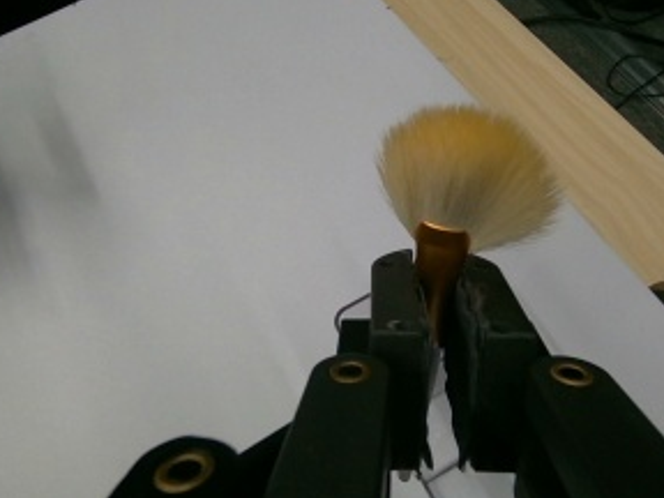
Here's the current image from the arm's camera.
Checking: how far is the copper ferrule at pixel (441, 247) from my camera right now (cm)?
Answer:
9.1 cm.
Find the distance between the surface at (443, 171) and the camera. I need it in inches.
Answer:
3.6 in.
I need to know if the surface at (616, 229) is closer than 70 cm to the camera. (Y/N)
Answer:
Y.
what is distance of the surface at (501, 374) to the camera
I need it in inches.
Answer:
2.9 in.
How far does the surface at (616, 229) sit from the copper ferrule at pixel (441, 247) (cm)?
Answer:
33.3 cm.
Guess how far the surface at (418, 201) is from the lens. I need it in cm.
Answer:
9.4 cm.
